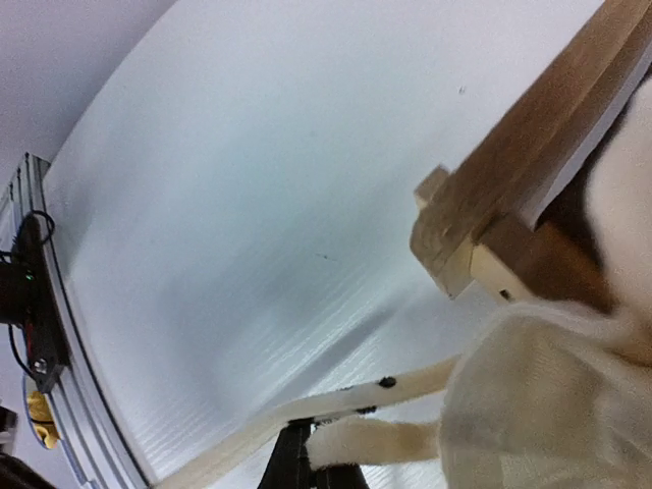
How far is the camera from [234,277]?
20.1cm

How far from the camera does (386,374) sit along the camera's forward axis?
0.16 metres

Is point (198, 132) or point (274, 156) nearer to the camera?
point (274, 156)

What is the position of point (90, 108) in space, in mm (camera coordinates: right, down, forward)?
(-274, -164, 336)

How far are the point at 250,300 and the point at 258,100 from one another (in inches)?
5.27

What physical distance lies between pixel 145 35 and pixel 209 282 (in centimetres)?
32.8

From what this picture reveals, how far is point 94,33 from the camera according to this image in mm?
303

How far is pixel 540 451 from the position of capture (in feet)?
0.32

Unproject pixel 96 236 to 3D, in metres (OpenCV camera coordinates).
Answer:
(-0.199, -0.007, 0.270)

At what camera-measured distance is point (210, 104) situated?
0.24 meters

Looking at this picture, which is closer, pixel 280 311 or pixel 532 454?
pixel 532 454

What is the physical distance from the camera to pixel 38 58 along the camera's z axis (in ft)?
0.90

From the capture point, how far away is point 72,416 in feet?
0.76

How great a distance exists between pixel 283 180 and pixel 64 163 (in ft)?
1.04

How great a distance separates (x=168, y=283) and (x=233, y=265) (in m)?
0.06

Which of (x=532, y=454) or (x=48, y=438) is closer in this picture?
(x=532, y=454)

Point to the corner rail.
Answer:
[530, 168]

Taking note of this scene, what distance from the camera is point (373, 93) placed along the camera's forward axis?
0.19 m
